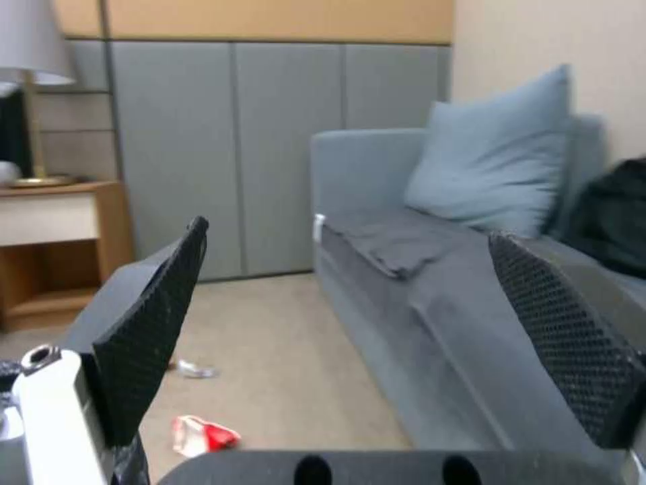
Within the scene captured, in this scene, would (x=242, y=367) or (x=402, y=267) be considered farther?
(x=242, y=367)

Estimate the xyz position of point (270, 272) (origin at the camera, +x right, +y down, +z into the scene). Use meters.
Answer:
(-0.294, 0.111, 1.794)

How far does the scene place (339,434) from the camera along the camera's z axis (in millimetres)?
791

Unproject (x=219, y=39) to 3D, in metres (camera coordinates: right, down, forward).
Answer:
(-0.499, -0.731, 1.553)

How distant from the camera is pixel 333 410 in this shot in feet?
2.824

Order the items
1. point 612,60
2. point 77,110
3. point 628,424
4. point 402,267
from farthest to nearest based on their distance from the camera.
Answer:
point 77,110 > point 612,60 > point 402,267 > point 628,424

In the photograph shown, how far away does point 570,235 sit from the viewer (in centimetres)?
90.6

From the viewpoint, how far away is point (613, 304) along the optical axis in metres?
0.079

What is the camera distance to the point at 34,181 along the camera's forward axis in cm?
127.9

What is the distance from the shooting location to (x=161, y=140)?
156.8cm

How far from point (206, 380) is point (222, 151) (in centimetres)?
93.4

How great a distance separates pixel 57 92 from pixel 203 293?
91.4cm

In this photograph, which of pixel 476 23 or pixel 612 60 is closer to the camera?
pixel 612 60

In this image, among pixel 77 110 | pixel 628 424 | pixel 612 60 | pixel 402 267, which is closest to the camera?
pixel 628 424

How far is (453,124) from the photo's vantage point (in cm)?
125.3

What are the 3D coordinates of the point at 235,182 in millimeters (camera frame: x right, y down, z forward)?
(-449, -236, 1676)

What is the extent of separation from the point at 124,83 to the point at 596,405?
1821mm

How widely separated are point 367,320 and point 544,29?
885mm

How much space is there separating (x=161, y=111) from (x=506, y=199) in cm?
148.1

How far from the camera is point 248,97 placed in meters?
1.626

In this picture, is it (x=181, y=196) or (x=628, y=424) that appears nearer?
(x=628, y=424)

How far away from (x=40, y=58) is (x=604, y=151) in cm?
196.4

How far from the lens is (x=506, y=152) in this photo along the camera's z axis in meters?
1.052
